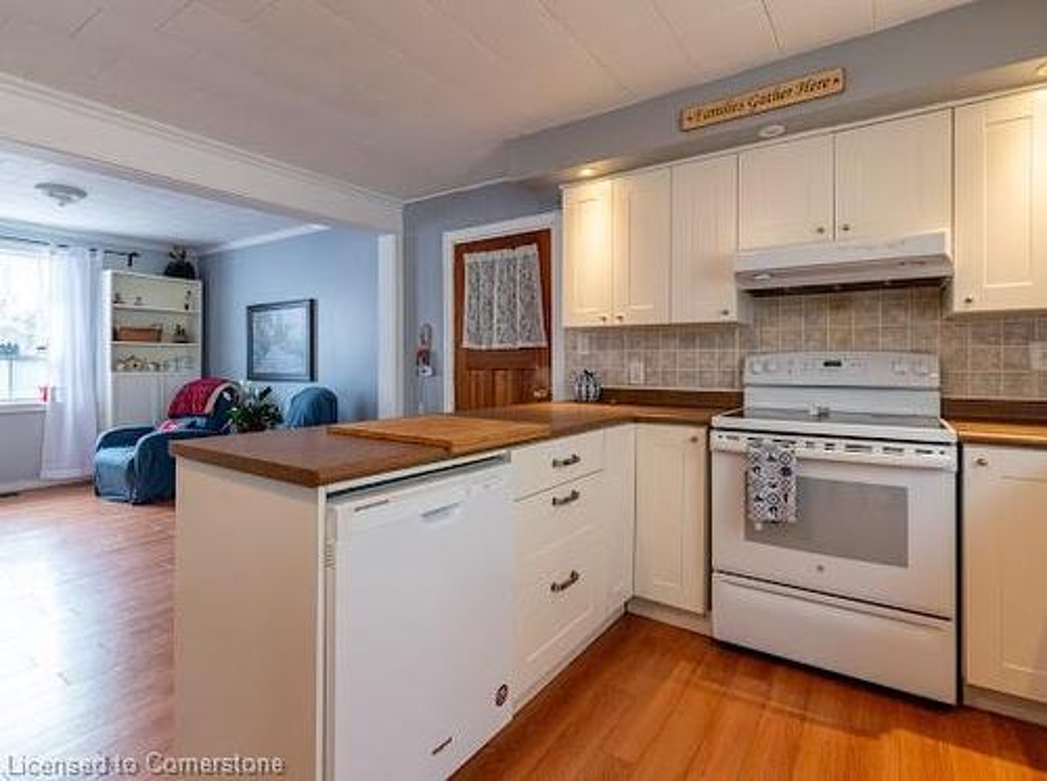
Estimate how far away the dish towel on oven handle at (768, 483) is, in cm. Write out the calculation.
Endpoints: (771, 439), (771, 525)
Physical size ~ 30.7 cm
Size in the image = 525 - 439 = 86 px
Focal length ~ 560 px
Distance from the camera = focal length * physical size / size in the image = 560 * 30.7 / 86 = 199.9 cm
